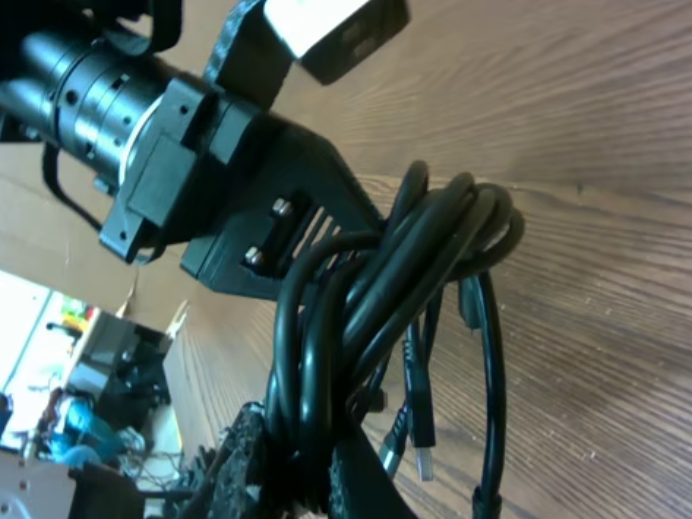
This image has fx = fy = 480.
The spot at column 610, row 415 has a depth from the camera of two hundred twenty-seven millimetres.
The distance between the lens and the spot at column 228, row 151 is one hundred forty-four millimetres.
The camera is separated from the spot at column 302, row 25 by one hundred fifty-five millimetres.
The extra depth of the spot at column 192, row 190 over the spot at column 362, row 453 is seventy-six millimetres.
